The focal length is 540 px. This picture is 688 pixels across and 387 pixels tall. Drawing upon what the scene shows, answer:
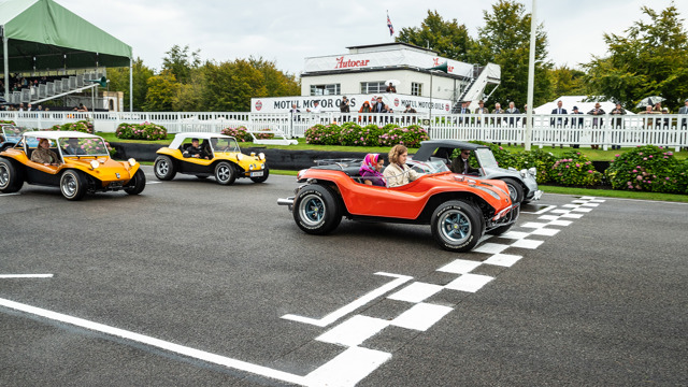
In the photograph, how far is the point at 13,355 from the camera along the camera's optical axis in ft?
12.3

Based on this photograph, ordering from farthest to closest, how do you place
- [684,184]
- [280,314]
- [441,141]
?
[684,184] > [441,141] > [280,314]

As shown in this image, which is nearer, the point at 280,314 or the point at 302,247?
the point at 280,314

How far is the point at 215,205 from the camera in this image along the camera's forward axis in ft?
36.1

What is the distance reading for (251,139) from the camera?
2669 cm

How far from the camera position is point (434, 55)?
41.5m

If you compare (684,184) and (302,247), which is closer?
(302,247)

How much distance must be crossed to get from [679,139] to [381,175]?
15.1m

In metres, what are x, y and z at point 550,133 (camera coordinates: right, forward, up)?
(8.11, 20.97, 2.34)

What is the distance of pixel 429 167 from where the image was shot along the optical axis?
7980mm

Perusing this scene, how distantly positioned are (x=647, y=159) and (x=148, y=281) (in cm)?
1335

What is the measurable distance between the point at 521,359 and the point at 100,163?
34.0 ft

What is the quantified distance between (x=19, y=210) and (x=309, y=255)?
6536 millimetres

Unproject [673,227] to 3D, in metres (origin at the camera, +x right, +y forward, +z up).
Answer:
(5.61, 9.11, -0.58)

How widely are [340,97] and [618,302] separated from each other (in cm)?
3293

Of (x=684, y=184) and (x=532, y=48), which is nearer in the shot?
(x=684, y=184)

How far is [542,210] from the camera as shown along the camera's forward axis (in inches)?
435

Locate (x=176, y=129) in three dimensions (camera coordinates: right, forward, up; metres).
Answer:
(-9.41, 30.12, 3.60)

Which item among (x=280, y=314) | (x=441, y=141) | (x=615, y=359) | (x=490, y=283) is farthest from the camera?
(x=441, y=141)

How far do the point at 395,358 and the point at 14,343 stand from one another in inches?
110

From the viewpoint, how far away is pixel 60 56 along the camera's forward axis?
46.1 meters

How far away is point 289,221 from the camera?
30.5ft

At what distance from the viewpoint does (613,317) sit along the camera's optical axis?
4.62 meters
